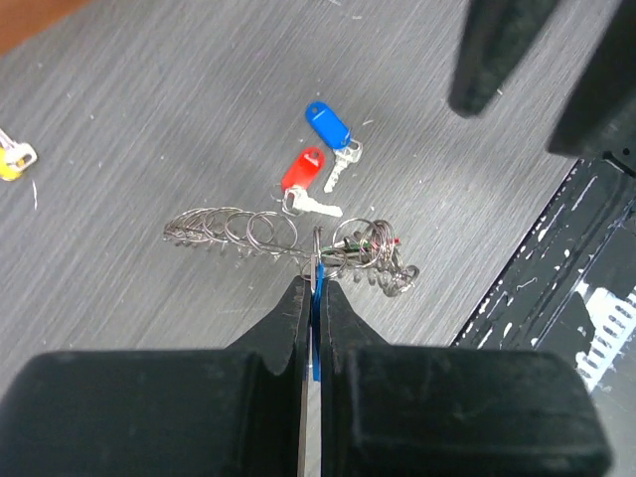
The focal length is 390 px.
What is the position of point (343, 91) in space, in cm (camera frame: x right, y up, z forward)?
(2.2, 13.3, 34.7)

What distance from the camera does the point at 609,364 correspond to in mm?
352

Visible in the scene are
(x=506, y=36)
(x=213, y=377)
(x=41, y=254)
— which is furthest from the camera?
(x=41, y=254)

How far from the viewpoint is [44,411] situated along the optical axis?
31 mm

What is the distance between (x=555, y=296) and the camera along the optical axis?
35.2 cm

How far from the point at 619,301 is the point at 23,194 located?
1.774 feet

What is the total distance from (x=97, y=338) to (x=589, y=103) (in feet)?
1.226

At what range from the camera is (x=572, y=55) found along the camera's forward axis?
1.168 feet

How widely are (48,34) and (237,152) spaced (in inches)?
7.64

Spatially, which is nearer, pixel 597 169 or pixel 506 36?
pixel 506 36

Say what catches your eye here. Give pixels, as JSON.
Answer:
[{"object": "keyring", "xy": [248, 231]}, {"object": "blue tag", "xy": [316, 343]}]

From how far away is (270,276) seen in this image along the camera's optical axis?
1.123 feet

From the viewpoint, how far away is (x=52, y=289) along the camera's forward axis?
1.098 feet

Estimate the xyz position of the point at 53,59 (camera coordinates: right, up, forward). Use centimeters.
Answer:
(-23.2, 15.9, 33.6)

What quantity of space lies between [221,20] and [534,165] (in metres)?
0.311

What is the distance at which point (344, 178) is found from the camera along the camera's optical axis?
1.136 feet

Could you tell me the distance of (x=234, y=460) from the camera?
0.102ft

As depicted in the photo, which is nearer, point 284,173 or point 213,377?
point 213,377
